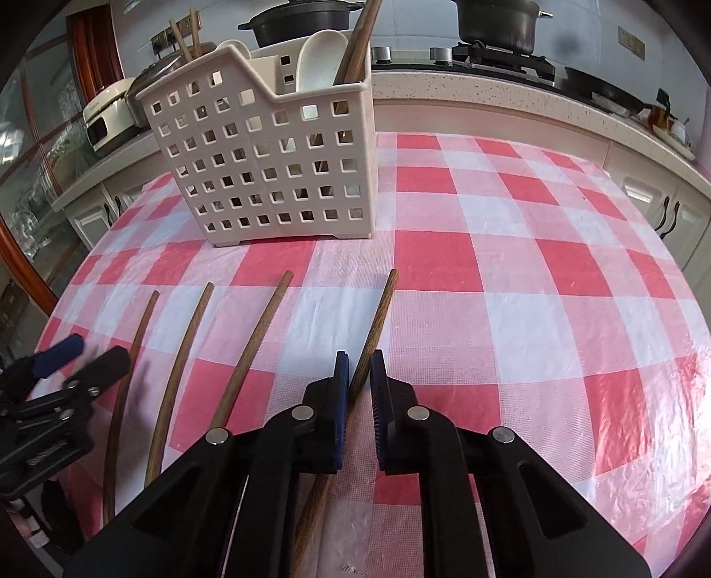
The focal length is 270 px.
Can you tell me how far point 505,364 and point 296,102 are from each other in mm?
176

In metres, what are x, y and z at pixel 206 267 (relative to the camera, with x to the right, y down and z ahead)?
(-0.122, -0.022, 0.198)

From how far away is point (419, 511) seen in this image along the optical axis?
8.6cm

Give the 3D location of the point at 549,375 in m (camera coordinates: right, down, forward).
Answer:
(0.102, 0.043, 0.114)

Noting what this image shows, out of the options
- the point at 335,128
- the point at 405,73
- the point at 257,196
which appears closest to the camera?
the point at 335,128

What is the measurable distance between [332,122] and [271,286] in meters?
0.109

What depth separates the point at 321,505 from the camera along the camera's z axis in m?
0.091

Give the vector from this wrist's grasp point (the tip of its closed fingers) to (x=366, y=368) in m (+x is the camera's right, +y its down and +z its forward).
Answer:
(0.003, 0.000, 0.003)

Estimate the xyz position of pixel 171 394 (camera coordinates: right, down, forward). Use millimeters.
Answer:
(-111, 60, 129)

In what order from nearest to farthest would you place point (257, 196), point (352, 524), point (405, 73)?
point (352, 524) < point (257, 196) < point (405, 73)

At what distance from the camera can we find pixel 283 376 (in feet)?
0.439

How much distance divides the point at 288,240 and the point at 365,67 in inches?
5.53

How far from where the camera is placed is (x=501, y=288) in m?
0.154

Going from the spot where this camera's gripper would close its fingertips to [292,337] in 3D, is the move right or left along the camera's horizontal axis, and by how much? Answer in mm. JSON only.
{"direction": "left", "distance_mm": 37}

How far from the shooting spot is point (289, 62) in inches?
5.96

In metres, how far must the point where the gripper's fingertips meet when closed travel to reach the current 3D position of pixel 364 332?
0.024

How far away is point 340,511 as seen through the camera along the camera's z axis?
3.52 inches

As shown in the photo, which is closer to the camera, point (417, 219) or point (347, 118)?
point (347, 118)

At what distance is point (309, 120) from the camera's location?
4.98 inches

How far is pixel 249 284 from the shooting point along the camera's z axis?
0.179 meters

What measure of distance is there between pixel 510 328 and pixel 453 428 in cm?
9.3

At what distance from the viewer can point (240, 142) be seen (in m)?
0.138

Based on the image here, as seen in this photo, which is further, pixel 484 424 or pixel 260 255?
pixel 260 255

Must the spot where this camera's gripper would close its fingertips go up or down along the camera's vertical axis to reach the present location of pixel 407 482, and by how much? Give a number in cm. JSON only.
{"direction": "down", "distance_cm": 4.3}

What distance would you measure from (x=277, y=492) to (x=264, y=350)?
0.106m

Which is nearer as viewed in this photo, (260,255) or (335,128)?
(335,128)

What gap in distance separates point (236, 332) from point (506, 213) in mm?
227
